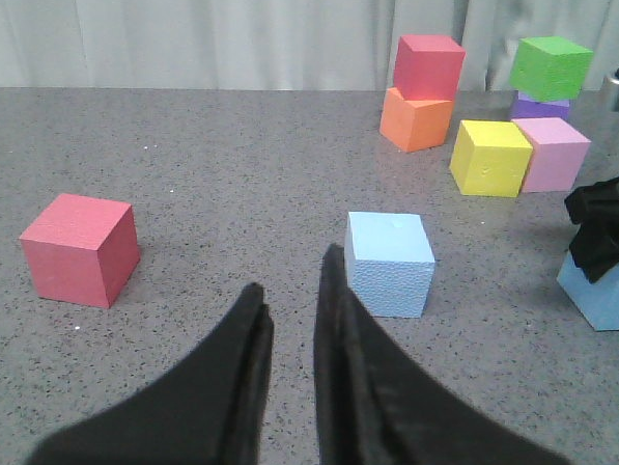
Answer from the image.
**Identify whichever of the spot at (173, 399) and the spot at (287, 333) lies farther from the camera. Tell me briefly.**
The spot at (287, 333), I'd say.

**From the camera's point of view, which is nearer: the spot at (364, 29) or the spot at (277, 286)? Tell me briefly.**
The spot at (277, 286) is closer to the camera.

**Looking at this photo, what's the depth of the spot at (9, 153), in mm? Tell me briefly.**
Looks like 579 millimetres.

**What's the distance from my viewpoint to the spot at (511, 92), in mm? Tell me briefly.**
It's about 800 millimetres away.

